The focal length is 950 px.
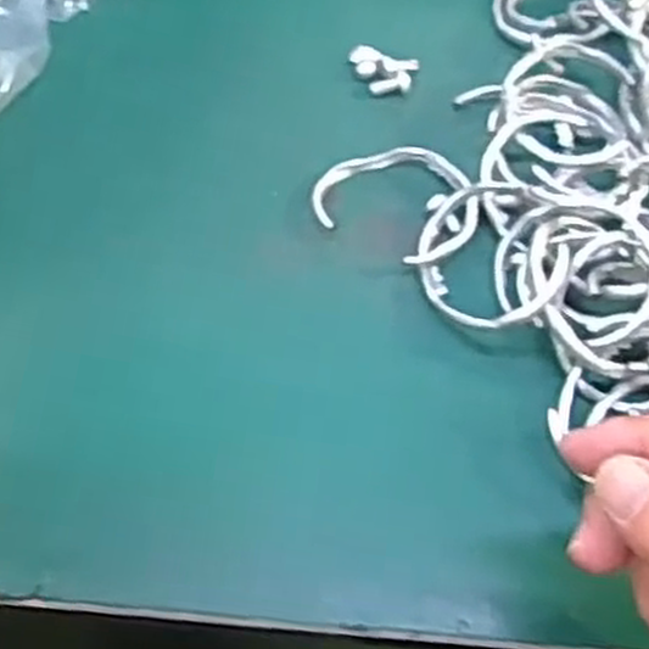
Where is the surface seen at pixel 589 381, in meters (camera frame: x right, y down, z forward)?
(0.099, 0.021, 0.364)

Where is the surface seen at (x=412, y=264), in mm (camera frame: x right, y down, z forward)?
(35, -25, 386)

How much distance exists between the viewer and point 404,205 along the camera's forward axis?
0.398m

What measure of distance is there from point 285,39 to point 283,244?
0.385 feet

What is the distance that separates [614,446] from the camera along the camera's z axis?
0.884 feet

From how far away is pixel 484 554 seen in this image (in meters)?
0.334

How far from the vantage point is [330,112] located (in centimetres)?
42.7

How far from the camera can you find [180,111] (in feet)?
1.410

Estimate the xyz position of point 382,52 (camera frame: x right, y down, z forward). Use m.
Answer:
(0.027, -0.128, 0.438)

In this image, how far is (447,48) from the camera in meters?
0.446

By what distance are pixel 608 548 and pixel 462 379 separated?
10.5 cm

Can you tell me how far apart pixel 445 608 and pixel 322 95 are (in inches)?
9.03

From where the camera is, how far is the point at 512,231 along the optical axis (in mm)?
390

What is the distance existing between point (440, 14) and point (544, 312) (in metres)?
0.182

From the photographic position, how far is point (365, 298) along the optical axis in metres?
0.384

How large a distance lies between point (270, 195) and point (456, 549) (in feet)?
0.539

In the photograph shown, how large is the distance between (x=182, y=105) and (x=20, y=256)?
0.337 feet

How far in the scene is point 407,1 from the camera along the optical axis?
0.463m
